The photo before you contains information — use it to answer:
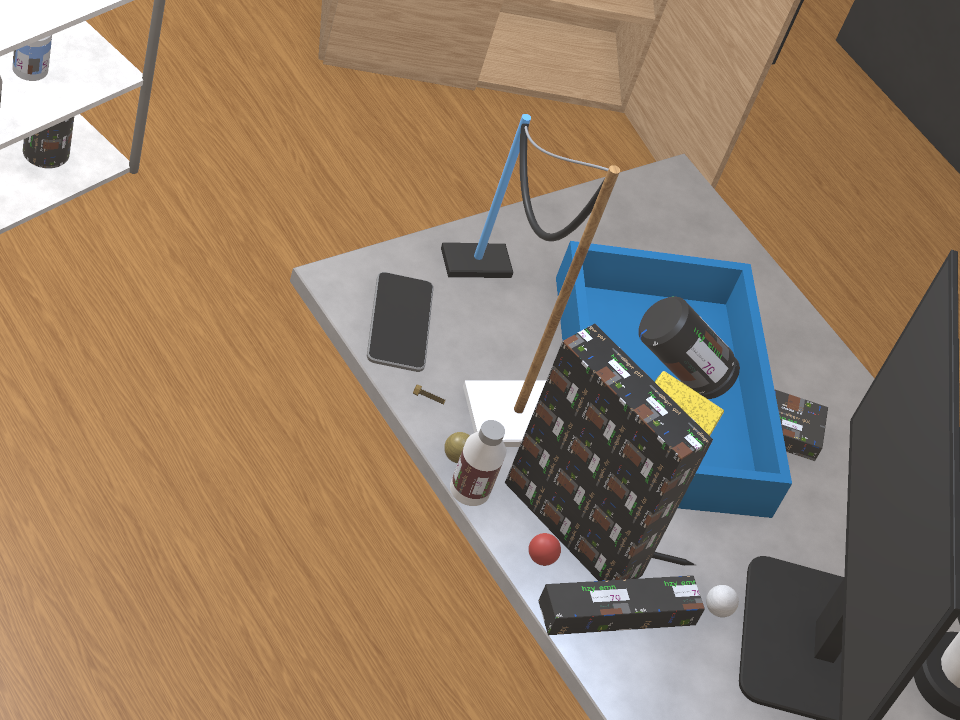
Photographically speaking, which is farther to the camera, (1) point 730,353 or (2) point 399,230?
(2) point 399,230

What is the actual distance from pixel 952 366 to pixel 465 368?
69.7 centimetres

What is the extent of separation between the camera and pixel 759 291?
2927mm

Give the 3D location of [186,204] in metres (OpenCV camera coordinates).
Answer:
(-0.523, -0.277, 3.666)

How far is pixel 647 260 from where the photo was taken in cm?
281.1

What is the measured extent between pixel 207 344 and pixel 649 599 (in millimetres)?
1233

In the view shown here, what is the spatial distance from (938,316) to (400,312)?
2.396 feet

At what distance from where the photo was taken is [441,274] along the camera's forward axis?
2.799 meters

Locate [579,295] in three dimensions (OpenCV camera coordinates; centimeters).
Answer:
(13.2, -8.6, 272.9)

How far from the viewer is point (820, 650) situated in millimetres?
2501

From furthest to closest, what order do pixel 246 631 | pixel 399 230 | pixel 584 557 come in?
pixel 399 230, pixel 246 631, pixel 584 557

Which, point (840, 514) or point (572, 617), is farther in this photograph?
point (840, 514)

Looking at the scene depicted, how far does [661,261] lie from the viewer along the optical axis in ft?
9.232

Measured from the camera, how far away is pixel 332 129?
12.735 feet

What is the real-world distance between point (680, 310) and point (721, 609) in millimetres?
400

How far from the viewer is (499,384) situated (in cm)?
267.5

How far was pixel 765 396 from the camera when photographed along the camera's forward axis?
2692 millimetres
